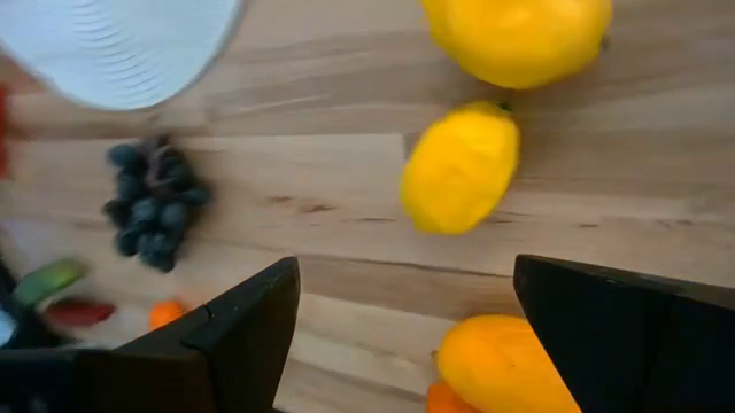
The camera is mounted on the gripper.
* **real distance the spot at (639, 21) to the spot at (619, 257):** 113mm.
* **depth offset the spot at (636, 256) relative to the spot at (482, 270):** -40mm.
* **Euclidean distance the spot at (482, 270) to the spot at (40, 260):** 582mm.
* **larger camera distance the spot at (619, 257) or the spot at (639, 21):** The spot at (619, 257).
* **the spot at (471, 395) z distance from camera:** 218mm.
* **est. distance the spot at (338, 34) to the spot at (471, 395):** 218mm.
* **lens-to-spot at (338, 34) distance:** 196mm.
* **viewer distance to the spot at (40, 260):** 495mm.
